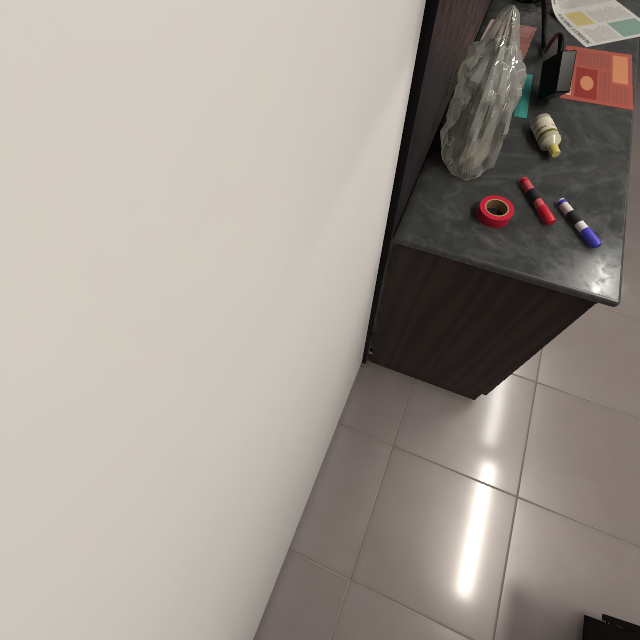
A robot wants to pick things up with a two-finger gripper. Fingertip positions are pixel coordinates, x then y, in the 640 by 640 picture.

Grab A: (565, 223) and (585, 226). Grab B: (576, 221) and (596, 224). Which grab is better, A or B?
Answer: A

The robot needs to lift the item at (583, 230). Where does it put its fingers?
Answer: [[564, 227], [582, 216]]

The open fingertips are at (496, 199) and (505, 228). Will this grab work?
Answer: Yes

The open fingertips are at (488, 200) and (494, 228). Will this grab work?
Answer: Yes

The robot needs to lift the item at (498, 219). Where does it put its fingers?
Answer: [[475, 206], [513, 221]]

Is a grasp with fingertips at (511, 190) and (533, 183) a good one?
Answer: No

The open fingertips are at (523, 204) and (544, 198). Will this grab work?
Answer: Yes

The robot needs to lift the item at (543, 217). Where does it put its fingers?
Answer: [[524, 207], [547, 201]]

